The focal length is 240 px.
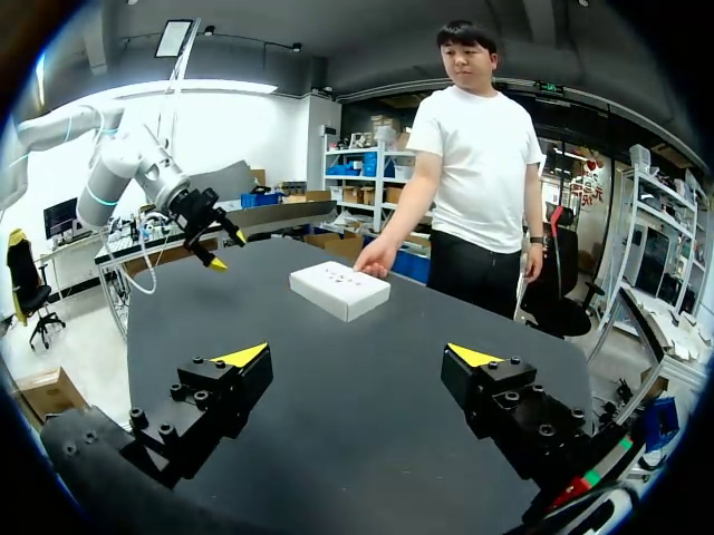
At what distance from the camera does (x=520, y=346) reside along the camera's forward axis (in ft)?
1.218

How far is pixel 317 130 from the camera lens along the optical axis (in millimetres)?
3419

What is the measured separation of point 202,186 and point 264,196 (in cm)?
110.0

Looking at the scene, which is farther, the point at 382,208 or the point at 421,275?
the point at 382,208

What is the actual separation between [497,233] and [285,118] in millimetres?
3844

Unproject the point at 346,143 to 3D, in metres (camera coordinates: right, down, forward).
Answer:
(-0.213, -2.011, 3.407)

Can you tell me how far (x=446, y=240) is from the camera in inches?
27.80

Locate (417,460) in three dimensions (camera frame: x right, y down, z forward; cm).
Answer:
(6.4, 21.3, 18.9)

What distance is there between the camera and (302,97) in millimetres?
3165

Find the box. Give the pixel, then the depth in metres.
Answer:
[341,290], 0.492 metres

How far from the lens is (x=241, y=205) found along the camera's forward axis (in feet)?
7.748

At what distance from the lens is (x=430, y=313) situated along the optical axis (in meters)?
0.491

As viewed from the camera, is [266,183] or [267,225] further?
[266,183]

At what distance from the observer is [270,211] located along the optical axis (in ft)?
6.641

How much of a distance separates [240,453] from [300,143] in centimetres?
405.0

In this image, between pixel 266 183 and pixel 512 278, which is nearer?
pixel 512 278

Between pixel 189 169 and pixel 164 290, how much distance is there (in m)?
2.899

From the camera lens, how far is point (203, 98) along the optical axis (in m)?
2.077
